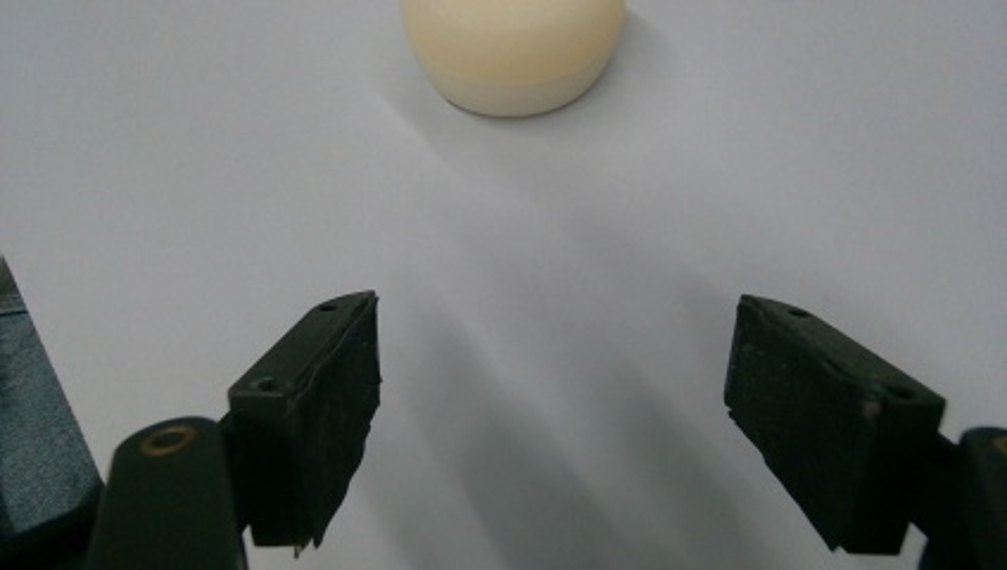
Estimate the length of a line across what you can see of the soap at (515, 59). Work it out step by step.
Real size ≈ 5.4 cm
Edge pixels: (419, 59), (609, 59)
Size in pixels = 609 − 419 = 190 px
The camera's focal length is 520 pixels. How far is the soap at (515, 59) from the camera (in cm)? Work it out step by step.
Depth = focal length × real size / size in pixels = 520 × 5.4 / 190 = 14.8 cm
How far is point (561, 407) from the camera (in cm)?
12.5
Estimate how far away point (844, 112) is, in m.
0.15
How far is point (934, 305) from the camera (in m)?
0.13
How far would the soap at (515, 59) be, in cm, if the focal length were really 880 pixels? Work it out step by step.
Depth = focal length × real size / size in pixels = 880 × 5.4 / 190 = 25.0 cm
